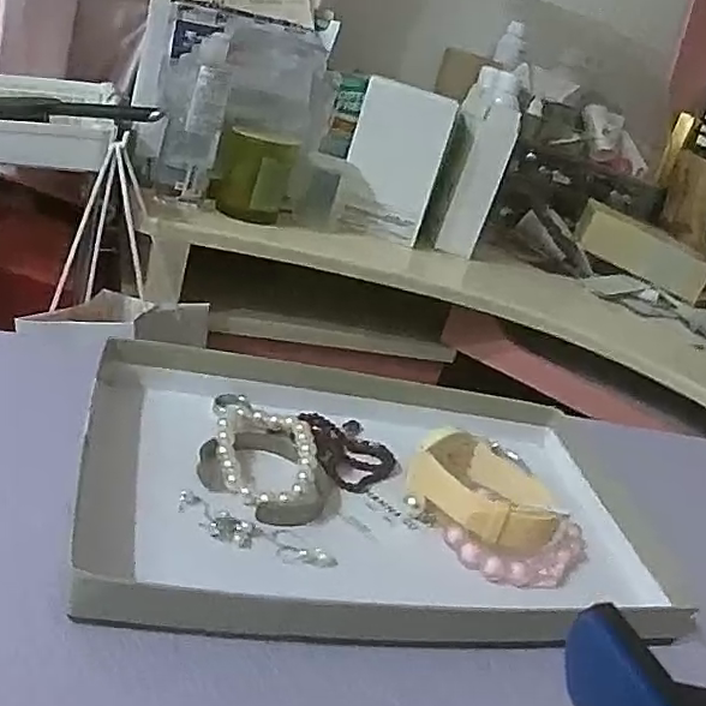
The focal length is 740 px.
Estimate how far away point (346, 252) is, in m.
0.792
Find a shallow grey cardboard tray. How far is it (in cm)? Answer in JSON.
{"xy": [103, 591], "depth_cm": 25.9}
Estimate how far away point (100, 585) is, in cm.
25.7
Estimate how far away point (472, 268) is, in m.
0.878
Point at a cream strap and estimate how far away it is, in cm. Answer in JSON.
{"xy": [437, 471], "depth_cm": 36.7}
